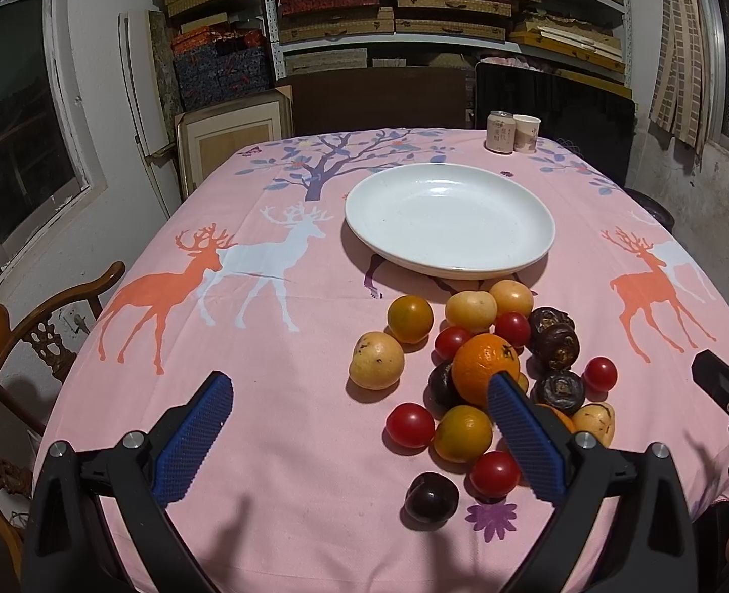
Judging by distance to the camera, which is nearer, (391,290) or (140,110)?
(391,290)

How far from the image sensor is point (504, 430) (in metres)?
0.092

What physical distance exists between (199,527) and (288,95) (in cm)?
153.0

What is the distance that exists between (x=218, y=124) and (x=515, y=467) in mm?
1665

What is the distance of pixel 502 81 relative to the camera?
1051mm

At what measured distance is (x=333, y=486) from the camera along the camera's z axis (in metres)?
0.170

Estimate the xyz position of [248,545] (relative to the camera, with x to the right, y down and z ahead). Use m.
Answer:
(-0.070, 0.154, 0.136)

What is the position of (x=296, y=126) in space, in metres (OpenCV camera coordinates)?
(-0.325, -0.816, 1.314)

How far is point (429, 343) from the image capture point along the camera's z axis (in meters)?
0.253

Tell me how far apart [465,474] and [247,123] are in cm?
156.8

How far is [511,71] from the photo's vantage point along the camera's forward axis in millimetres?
1012

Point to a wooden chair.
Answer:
(17, 335)

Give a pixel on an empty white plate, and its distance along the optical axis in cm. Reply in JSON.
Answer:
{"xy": [449, 223], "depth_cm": 37.1}

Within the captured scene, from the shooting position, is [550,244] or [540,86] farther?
[540,86]

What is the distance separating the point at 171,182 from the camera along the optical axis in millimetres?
1388

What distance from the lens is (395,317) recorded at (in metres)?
0.240

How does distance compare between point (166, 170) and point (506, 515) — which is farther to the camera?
point (166, 170)

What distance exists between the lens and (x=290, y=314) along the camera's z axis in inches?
11.04

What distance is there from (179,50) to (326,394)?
1.899m
